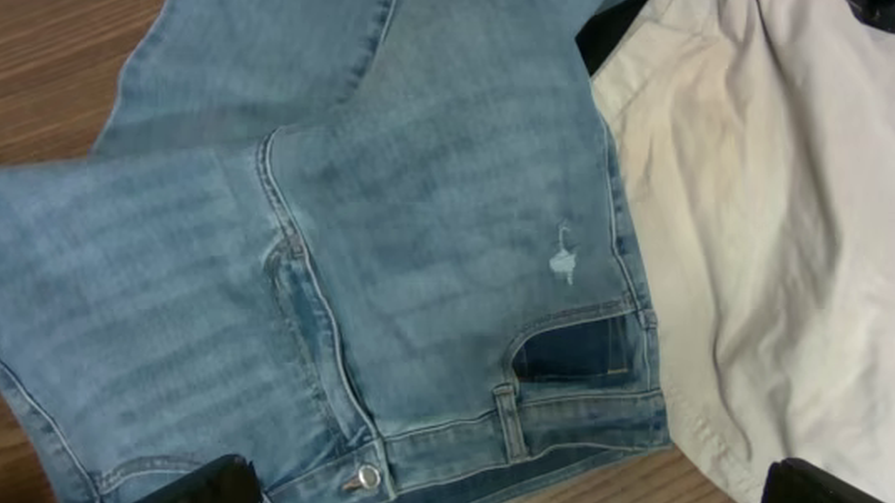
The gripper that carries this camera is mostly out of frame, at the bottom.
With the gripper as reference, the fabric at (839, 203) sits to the right.
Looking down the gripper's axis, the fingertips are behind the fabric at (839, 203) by 0.245 m.
